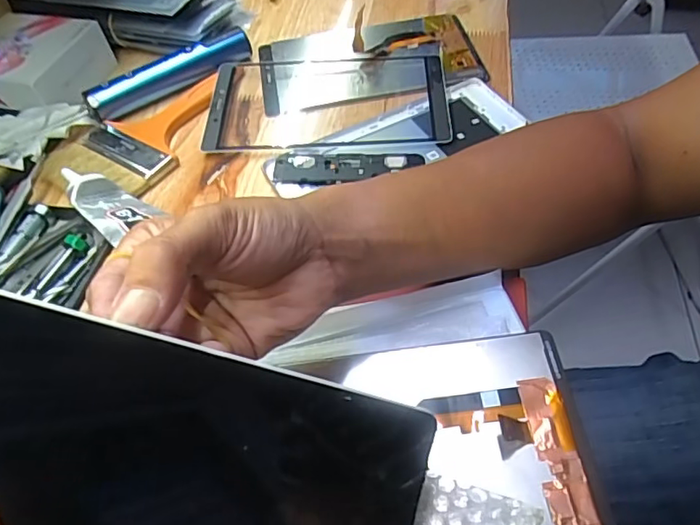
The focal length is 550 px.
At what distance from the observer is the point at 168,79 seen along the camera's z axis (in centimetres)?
50.2

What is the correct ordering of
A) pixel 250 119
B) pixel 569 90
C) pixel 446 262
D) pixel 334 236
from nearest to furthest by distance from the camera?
pixel 334 236
pixel 446 262
pixel 250 119
pixel 569 90

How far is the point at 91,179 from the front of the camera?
413 mm

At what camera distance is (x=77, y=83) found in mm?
509

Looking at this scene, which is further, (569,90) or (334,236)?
(569,90)

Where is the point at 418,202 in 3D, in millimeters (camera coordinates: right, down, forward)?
(38, -32, 296)

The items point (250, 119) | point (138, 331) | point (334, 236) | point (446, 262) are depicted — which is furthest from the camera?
point (250, 119)

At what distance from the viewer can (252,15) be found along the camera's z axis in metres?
0.576

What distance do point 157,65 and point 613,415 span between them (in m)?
0.475

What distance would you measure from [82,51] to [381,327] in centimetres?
38.1

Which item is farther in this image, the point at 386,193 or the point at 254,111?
the point at 254,111

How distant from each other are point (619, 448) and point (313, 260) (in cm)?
29.8

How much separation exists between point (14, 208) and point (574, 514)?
418 mm

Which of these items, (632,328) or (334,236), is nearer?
(334,236)

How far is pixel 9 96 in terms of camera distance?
0.483 meters

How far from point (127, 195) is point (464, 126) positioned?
0.891 ft

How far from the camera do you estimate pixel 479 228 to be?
30.9 cm

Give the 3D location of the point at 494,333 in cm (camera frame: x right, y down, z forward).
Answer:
(8.5, 4.1, 31.8)

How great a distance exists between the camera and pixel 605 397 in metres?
0.431

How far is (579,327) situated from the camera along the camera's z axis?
1129mm

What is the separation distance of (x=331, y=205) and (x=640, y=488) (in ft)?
1.074

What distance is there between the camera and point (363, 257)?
0.938 ft

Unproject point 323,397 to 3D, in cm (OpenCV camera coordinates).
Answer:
(-1.0, 5.4, 22.2)
